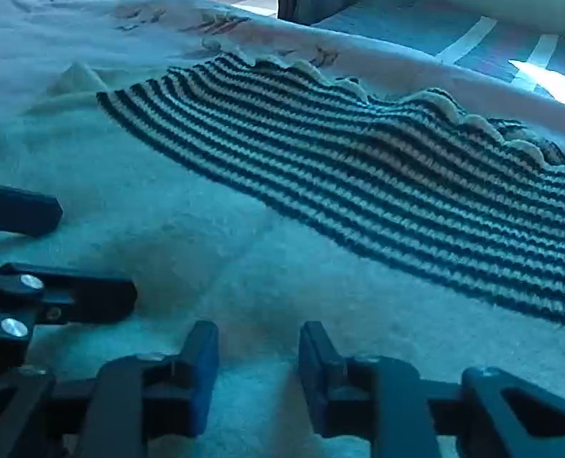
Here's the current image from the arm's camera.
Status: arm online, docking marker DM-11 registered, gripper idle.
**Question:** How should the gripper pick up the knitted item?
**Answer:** Pinch a fold gently, without snagging it

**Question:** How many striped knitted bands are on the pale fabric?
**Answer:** Just one

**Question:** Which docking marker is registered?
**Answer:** The registered docking marker is DM-11.

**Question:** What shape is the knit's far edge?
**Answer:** It is wavy, with a scalloped outline.

**Question:** Point [341, 218] to the cream cloth at pixel [203, 241], how far?
**Answer:** 2.4 inches

